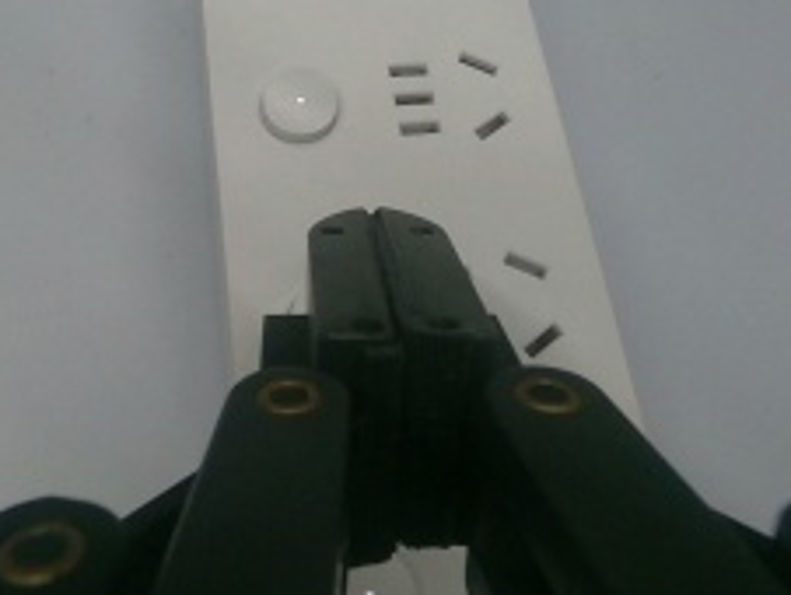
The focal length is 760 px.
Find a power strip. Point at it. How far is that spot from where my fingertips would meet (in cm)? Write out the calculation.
Where the fingertips would meet: pixel (346, 267), depth ≈ 11.2 cm
Power strip: pixel (383, 92), depth ≈ 14.5 cm
Forward = object depth − fingertip depth = 14.5 − 11.2 = 3.3 cm
Right of the fingertips ≈ 1.0 cm
Down from the fingertips ≈ -3.1 cm
Distance = √(forward² + right² + down²) = √(3.3² + 1.0² + (-3.1)²) = 4.6 cm
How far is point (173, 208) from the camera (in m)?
0.168
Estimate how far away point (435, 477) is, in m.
0.077
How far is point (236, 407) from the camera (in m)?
0.070
